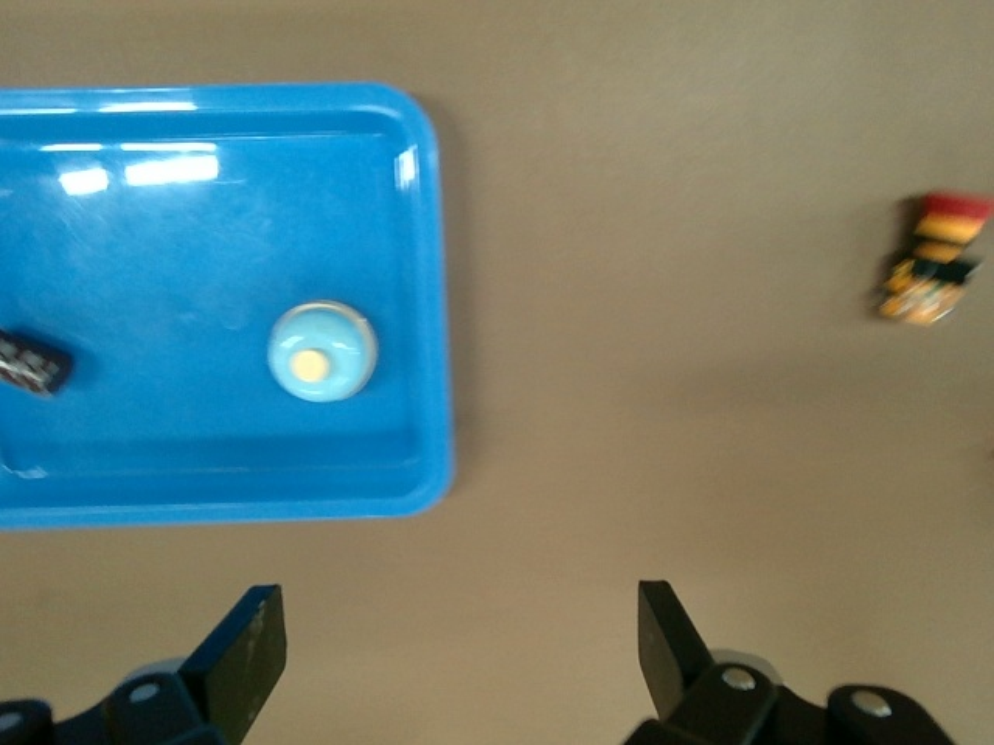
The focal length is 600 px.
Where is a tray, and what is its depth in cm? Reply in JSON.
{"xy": [438, 311], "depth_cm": 35.9}
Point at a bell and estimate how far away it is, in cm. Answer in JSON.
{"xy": [322, 351], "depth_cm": 35.1}
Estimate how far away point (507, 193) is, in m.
0.371
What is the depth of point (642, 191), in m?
0.374
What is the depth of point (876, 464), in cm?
43.3
